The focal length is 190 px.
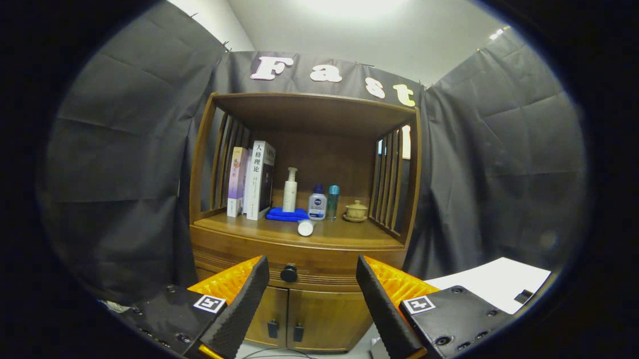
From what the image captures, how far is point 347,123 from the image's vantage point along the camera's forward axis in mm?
583

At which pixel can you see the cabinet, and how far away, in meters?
(299, 307), 0.363 meters

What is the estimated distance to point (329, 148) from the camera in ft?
2.463

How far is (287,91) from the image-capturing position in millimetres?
1112

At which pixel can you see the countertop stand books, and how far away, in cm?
[251,180], 52.5 cm

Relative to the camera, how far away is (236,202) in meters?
0.521

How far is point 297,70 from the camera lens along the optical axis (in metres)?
1.147

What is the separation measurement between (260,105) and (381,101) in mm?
1082

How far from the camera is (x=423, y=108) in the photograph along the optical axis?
1305 millimetres

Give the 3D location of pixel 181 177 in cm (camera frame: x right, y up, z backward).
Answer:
(-73.5, 1.8, -79.7)

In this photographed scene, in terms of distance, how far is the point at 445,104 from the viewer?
113.0 centimetres

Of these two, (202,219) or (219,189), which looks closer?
(202,219)

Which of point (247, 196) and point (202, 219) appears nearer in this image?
point (202, 219)

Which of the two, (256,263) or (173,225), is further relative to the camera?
(173,225)

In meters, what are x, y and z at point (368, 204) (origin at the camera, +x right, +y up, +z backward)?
(0.205, -0.119, -0.751)

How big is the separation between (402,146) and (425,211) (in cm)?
78.9

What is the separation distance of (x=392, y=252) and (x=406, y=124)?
1.342ft

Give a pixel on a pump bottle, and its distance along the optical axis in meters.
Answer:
(290, 190), 0.635 meters

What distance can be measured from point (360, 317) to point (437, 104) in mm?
1707

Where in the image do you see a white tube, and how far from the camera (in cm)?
(305, 228), 43.2 cm

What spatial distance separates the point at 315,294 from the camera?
1.199 ft

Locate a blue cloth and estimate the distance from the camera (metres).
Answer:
[286,215], 0.575 metres

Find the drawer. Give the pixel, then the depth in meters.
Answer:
(297, 264), 0.372 meters
